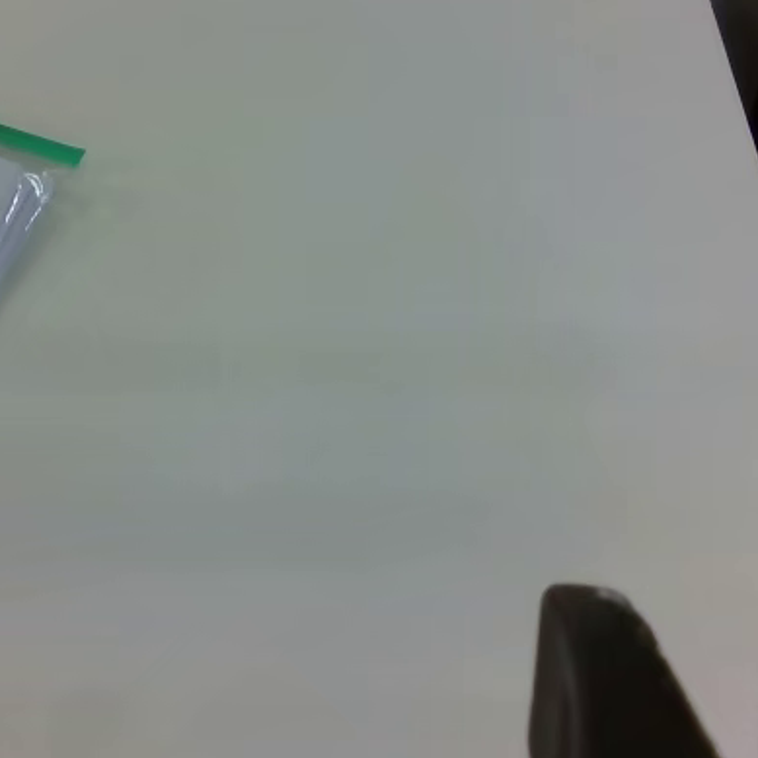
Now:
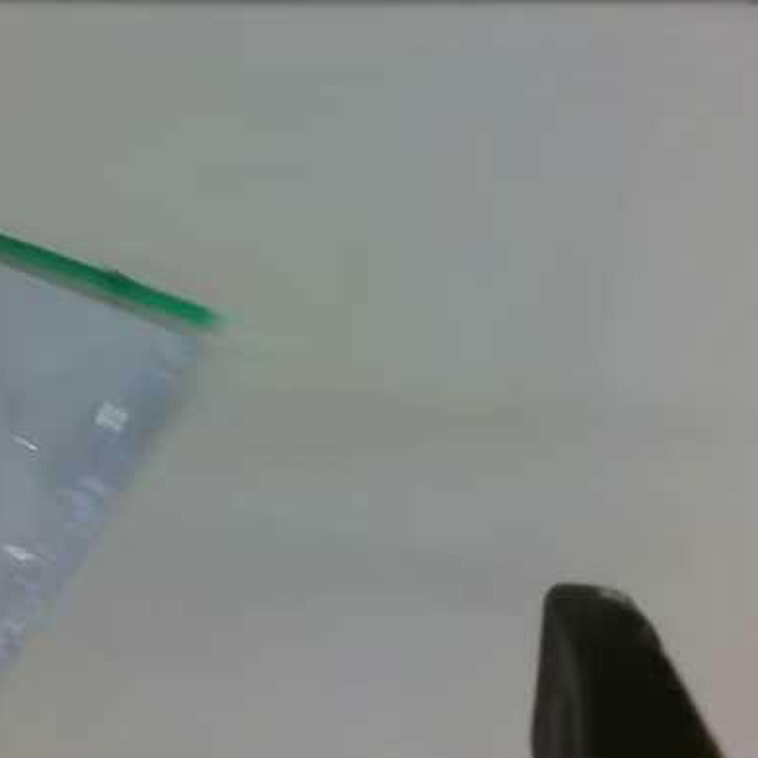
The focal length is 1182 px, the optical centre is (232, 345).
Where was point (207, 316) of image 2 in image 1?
[72, 154]
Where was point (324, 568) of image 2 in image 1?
[189, 402]
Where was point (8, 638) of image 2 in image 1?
out of view
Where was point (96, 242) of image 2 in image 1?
out of view
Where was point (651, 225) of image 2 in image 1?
[517, 73]
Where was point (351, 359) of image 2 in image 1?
[219, 202]
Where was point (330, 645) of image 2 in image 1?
[193, 475]
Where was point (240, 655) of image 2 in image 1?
[103, 486]
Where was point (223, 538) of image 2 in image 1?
[87, 376]
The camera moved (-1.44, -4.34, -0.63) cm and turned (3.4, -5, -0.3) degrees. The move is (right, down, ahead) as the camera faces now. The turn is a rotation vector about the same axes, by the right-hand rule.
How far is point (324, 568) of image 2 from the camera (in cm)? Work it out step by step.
Match in image 1: (189, 402)
Lens distortion: small
Without the rotation = (189, 402) rotated by (-3.4, 5, 0.3) degrees = (292, 473)
Disparity in y = 473 − 568 = -95 px
Pixels from centre = 473 − 345 = 128 px
Depth = (focal length × move down − pixels from centre × move ahead) ÷ disparity = (1182 × (-4.34) − 128 × (-0.63)) ÷ (-95) = (-5129.88 − (-80.64)) ÷ (-95) = -5049.24 ÷ (-95) = 53.1 cm
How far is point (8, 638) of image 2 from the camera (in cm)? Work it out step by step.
Match in image 1: out of view, so can't triangulate
Estimated depth ≈ 52.3 cm
